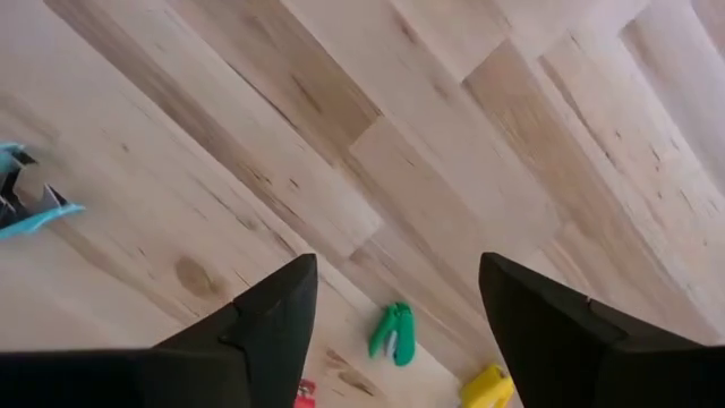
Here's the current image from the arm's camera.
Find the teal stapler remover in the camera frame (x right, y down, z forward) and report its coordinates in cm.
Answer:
[-19.2, 0.2, 20.4]
